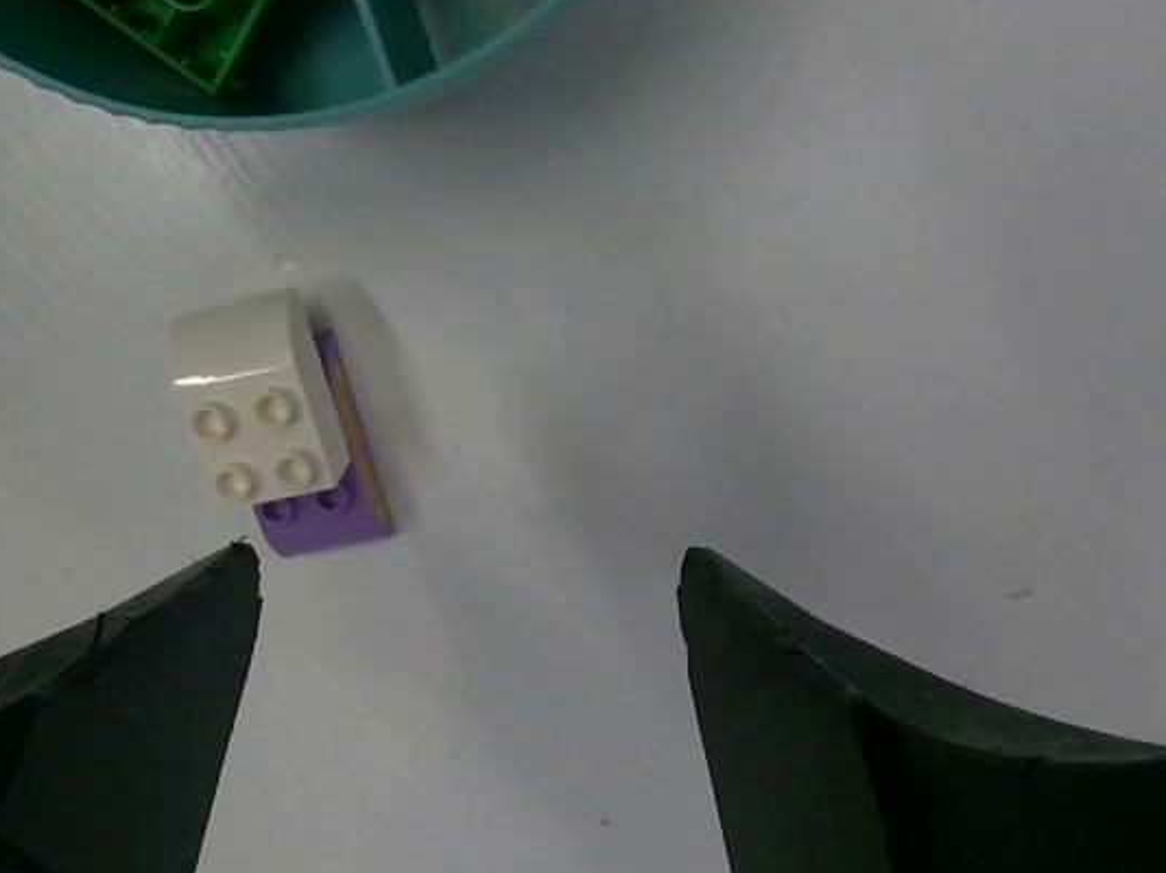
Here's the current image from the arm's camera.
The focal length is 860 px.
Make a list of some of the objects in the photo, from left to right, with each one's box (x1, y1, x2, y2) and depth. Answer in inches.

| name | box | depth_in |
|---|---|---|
| white toy brick | [168, 288, 349, 504] | 8.0 |
| purple toy brick | [255, 332, 395, 557] | 9.3 |

